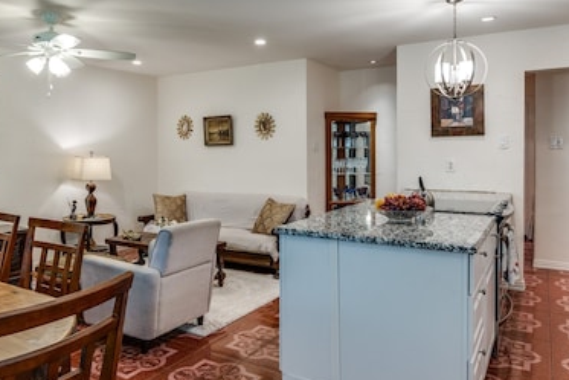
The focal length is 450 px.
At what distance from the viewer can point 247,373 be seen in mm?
2867

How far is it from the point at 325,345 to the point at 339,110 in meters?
4.47

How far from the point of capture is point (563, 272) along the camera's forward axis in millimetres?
5166

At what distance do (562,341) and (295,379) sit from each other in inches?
80.2

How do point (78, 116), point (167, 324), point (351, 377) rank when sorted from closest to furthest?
point (351, 377) < point (167, 324) < point (78, 116)

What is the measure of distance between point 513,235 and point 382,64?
3293mm

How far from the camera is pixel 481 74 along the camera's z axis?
4.49 metres

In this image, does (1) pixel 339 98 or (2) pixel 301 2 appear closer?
(2) pixel 301 2

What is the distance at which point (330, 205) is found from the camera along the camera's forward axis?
606 cm

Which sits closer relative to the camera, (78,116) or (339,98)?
(78,116)

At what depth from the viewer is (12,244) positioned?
2349 mm

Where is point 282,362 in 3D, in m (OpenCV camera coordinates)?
(-0.02, 0.95, 2.62)

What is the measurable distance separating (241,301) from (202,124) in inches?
116

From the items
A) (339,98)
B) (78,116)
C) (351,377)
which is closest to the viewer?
(351,377)

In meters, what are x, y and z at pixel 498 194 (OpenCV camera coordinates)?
(2.02, 0.02, 4.46)

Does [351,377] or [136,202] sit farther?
[136,202]

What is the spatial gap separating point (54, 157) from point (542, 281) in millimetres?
5453

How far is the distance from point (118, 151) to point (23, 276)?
12.9 ft

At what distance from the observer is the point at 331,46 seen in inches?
189

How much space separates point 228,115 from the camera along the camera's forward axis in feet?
19.7

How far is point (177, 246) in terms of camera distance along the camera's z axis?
10.1 ft

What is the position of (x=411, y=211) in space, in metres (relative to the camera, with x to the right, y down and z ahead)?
(0.69, 0.11, 2.55)

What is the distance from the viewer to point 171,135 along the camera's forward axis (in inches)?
257
